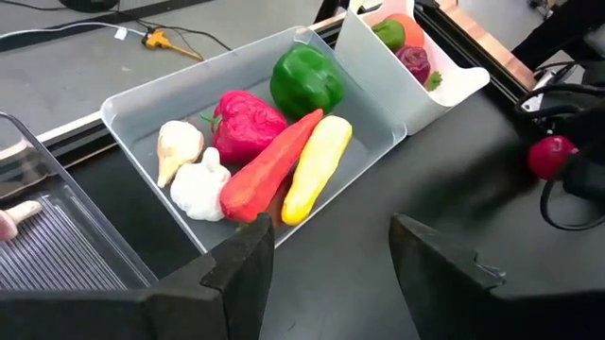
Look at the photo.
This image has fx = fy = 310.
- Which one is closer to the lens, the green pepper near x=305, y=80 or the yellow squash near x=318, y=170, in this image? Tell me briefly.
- The yellow squash, by the look of it.
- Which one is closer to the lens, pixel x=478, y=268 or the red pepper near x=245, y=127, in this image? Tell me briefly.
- Pixel x=478, y=268, by the look of it.
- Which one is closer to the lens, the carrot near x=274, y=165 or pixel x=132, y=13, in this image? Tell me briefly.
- The carrot near x=274, y=165, by the look of it.
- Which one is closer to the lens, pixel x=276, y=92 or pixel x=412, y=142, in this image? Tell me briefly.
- Pixel x=276, y=92, by the look of it.
